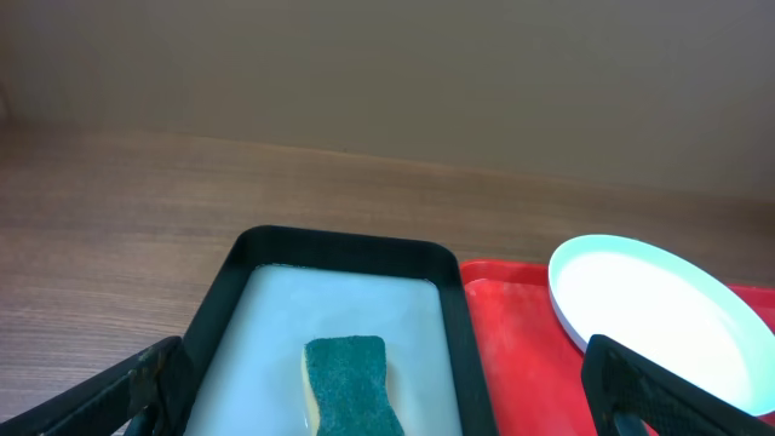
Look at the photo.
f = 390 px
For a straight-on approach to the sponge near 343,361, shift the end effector 2.8 centimeters left and 11.8 centimeters down.
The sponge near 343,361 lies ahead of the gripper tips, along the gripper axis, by 11.3 centimeters.
